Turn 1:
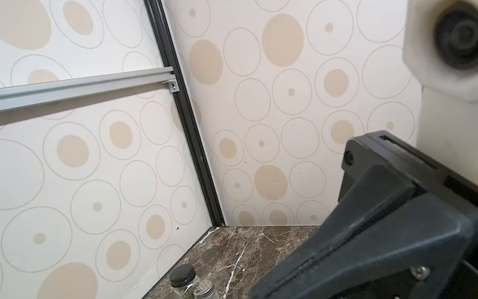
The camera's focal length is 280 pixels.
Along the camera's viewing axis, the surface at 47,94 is 0.553 metres out.
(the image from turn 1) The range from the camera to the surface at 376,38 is 0.591 metres.
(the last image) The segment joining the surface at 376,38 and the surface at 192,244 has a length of 0.691 metres.
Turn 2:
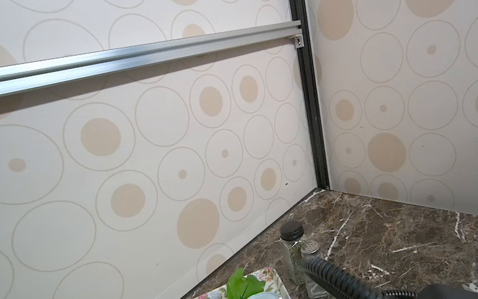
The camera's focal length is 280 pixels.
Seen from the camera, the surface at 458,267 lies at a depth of 0.410 metres.
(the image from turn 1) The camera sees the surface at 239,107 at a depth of 0.793 metres.
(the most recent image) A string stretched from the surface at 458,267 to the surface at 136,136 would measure 0.606 metres.
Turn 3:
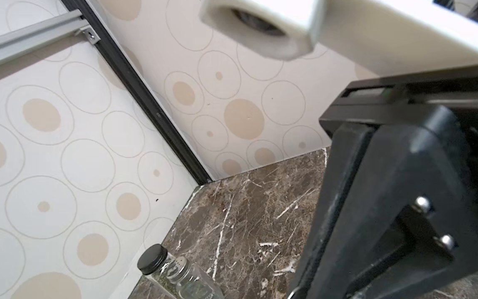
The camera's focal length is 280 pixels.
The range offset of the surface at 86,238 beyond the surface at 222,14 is 0.498 metres.
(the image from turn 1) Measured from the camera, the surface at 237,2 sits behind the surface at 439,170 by 0.603 metres.
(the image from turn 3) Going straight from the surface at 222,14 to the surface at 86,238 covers 0.608 metres.
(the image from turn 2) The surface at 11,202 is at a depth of 0.445 metres.
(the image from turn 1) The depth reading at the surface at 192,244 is 0.830 metres.
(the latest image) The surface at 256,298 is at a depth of 0.382 metres.
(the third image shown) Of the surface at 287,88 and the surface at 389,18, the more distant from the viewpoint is the surface at 287,88.
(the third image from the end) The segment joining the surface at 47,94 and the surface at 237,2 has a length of 0.436 metres.
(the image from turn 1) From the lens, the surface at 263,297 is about 0.094 metres away.
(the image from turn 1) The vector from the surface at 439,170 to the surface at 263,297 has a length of 0.094 metres.
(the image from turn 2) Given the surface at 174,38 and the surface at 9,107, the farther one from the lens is the surface at 174,38.
